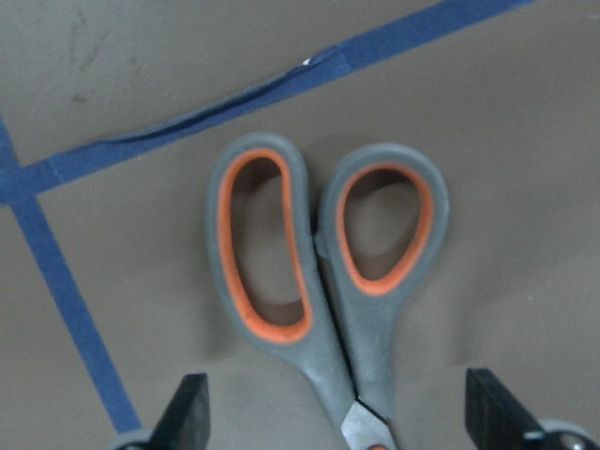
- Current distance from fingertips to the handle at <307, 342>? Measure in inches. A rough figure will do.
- Looks like 1in.
